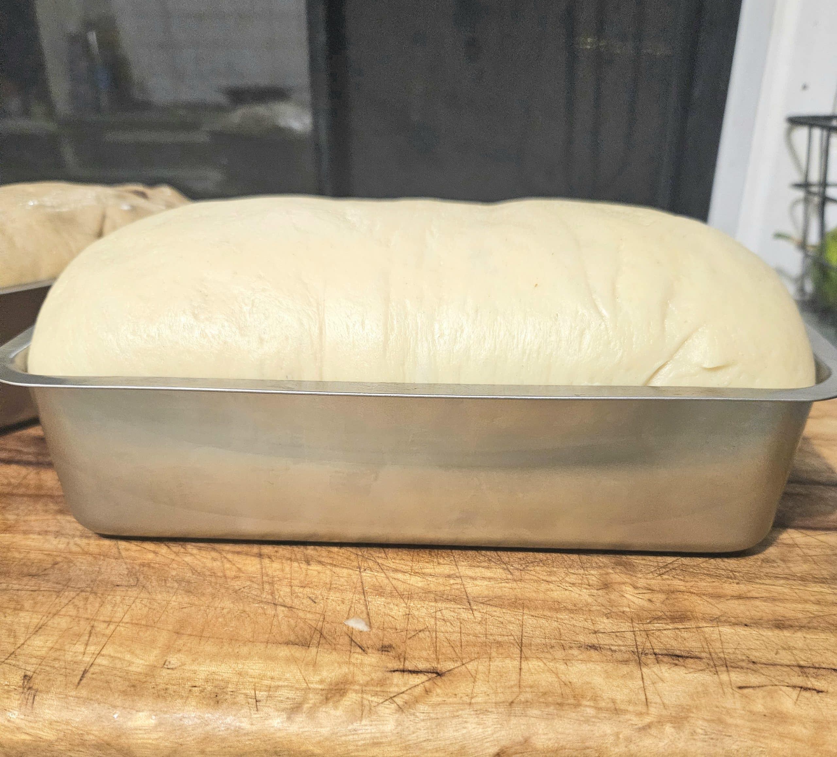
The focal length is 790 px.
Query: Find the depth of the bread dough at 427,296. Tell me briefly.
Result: In this image, the depth of the bread dough at 427,296 is roughly 9.4 inches.
